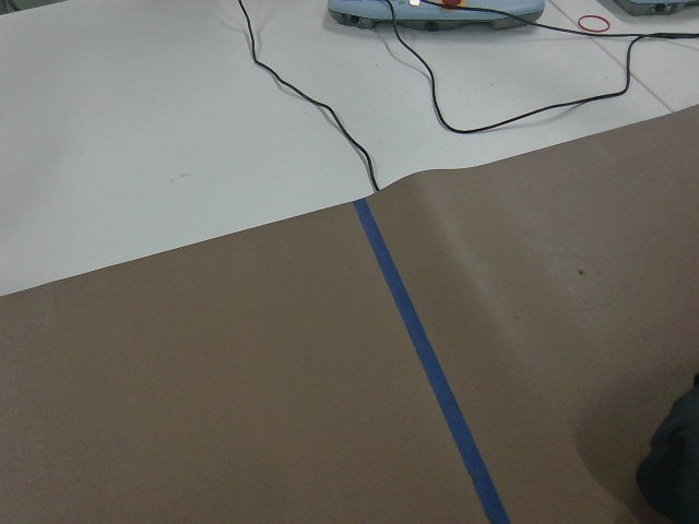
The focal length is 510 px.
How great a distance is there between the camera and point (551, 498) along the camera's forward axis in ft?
0.869

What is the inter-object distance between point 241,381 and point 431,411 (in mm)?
117

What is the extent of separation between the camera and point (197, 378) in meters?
0.318

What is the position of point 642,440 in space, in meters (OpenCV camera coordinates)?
(0.161, 0.097, 0.278)

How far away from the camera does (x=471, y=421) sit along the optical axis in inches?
11.43

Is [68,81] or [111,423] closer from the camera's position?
[111,423]

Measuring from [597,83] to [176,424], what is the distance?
613 millimetres

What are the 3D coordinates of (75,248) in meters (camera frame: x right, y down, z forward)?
(-0.281, -0.017, 0.520)

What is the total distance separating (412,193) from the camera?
0.392 metres

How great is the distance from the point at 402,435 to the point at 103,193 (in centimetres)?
44.7

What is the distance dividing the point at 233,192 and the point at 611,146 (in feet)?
1.206

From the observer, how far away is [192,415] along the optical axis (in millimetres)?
304

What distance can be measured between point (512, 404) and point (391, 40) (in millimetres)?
572

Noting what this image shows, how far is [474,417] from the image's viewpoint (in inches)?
11.49

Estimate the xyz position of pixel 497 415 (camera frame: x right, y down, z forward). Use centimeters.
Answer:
(8.5, 8.6, 29.1)

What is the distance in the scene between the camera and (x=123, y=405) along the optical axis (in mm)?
311

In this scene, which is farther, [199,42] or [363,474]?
[199,42]

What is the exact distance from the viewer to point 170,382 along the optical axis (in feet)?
1.043

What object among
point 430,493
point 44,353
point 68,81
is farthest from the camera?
point 68,81

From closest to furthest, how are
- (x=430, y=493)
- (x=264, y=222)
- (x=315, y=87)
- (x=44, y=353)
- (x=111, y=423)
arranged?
(x=430, y=493), (x=111, y=423), (x=44, y=353), (x=264, y=222), (x=315, y=87)

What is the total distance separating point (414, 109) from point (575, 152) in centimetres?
25.2

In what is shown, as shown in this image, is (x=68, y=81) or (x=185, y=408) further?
(x=68, y=81)

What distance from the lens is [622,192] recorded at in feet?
1.253
